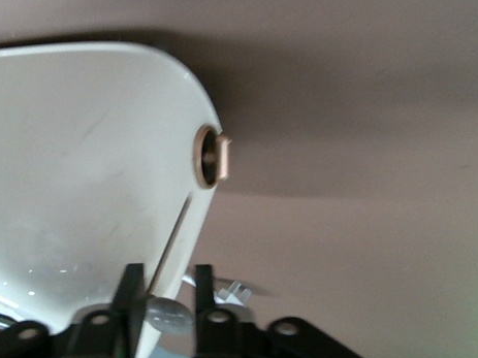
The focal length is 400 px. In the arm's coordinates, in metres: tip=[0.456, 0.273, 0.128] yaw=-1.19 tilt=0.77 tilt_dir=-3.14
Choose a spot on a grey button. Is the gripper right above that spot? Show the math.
Grey button: pixel (168, 315)
Where the gripper would land: (254, 70)
Gap right in the picture ≈ -0.001 m
Gap up in the picture ≈ -0.027 m
Picture right, in the arm's axes = (cos(yaw), sin(yaw)) = (cos(-1.19), sin(-1.19)) = (0.372, -0.928)
Picture up, in the arm's axes = (-sin(yaw), cos(yaw)) = (0.928, 0.372)
Move = gap right * picture right + gap up * picture up = -0.001 * (0.372, -0.928) + (-0.027) * (0.928, 0.372) = (-0.025, -0.009) m
Goal = tip + move = (0.456, 0.273) + (-0.025, -0.009) = (0.431, 0.264) m
Length of the move = sqrt((-0.025)^2 + (-0.009)^2) = 0.027 m
Lined up (within 0.02 m)? 0.027 >= 0.02, so no
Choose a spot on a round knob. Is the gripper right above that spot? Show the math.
Round knob: pixel (213, 157)
Where the gripper would land: (254, 70)
Gap right in the picture ≈ -0.013 m
Gap up in the picture ≈ -0.037 m
Picture right, in the arm's axes = (cos(yaw), sin(yaw)) = (cos(-1.19), sin(-1.19)) = (0.372, -0.928)
Picture up, in the arm's axes = (-sin(yaw), cos(yaw)) = (0.928, 0.372)
Move = gap right * picture right + gap up * picture up = -0.013 * (0.372, -0.928) + (-0.037) * (0.928, 0.372) = (-0.039, -0.002) m
Goal = tip + move = (0.456, 0.273) + (-0.039, -0.002) = (0.417, 0.271) m
Length of the move = sqrt((-0.039)^2 + (-0.002)^2) = 0.039 m
Lined up (within 0.02 m)? 0.039 >= 0.02, so no
